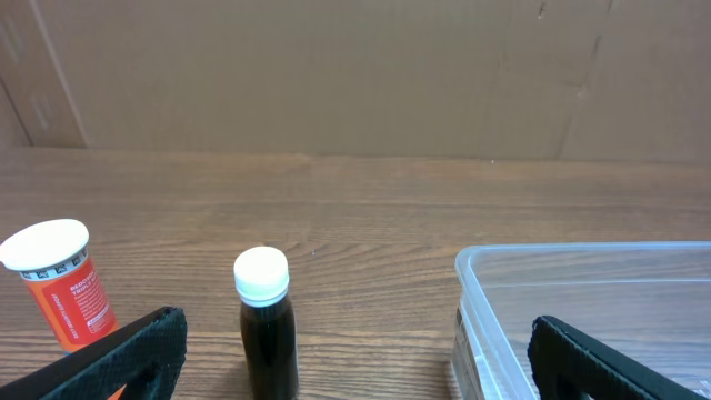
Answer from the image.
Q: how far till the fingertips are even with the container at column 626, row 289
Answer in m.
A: 0.137 metres
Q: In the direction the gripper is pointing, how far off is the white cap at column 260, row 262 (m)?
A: 0.094 metres
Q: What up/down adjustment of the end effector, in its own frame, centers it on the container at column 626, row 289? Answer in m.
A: down by 0.102 metres
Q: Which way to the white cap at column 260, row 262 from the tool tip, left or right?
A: left
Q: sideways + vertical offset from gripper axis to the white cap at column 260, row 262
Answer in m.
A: left by 0.053 metres; down by 0.047 metres
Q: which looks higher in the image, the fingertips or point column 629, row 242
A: point column 629, row 242
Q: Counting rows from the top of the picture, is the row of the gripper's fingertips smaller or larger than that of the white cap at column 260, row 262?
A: larger
